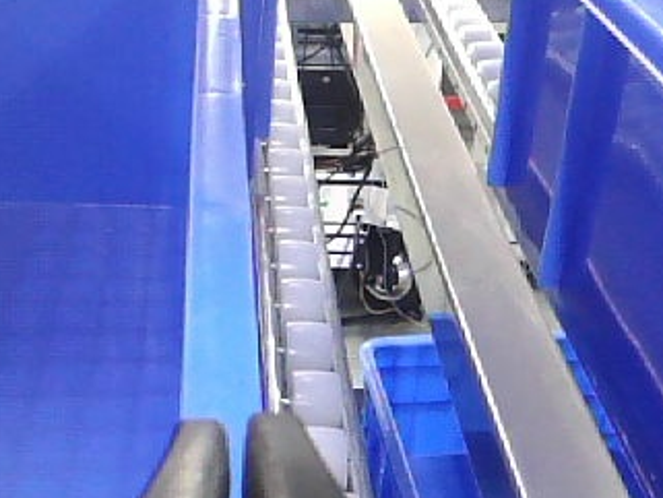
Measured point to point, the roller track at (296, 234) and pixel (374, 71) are 18.2 cm apart.
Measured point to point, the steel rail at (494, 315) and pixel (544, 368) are 3.9 cm apart.
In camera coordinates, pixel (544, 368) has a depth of 41.7 cm.
